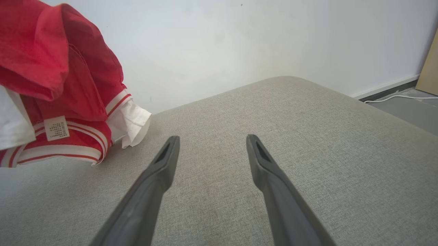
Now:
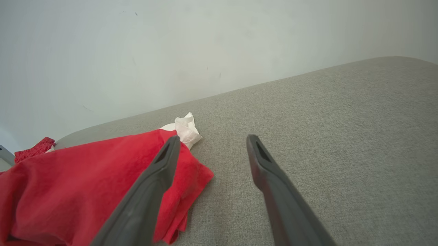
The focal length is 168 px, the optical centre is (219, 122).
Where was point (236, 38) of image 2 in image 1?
[160, 65]
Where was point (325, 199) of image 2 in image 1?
[205, 194]
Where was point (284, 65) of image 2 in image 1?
[206, 86]
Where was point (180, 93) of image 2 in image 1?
hidden
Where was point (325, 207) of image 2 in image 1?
[204, 199]
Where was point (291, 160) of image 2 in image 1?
[187, 168]
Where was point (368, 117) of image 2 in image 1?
[247, 126]
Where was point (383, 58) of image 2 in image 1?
[273, 78]
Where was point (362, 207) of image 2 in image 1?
[228, 194]
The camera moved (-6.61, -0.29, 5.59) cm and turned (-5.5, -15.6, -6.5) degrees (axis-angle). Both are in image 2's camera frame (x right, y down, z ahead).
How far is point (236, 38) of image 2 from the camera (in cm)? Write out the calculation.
Same point in image 1: (160, 65)
Lens distortion: small
Without the rotation = (160, 65) rotated by (5.5, 15.6, 6.5) degrees = (214, 46)
Disparity in x = 214 − 236 = -22 px
Pixels from centre = 214 − 219 = -5 px
Depth = (focal length × move right − pixels from centre × move ahead) ÷ disparity = (168 × (-6.61) − (-5) × 5.59) ÷ (-22) = (-1110.48 − (-27.95)) ÷ (-22) = -1082.53 ÷ (-22) = 49.2 cm
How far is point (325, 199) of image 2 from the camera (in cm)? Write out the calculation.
Same point in image 1: (205, 194)
Lens distortion: small
Without the rotation = (205, 194) rotated by (5.5, 15.6, 6.5) degrees = (244, 177)
Disparity in x = 244 − 325 = -81 px
Pixels from centre = 244 − 219 = 25 px
Depth = (focal length × move right − pixels from centre × move ahead) ÷ disparity = (168 × (-6.61) − 25 × 5.59) ÷ (-81) = (-1110.48 − 139.75) ÷ (-81) = -1250.23 ÷ (-81) = 15.4 cm
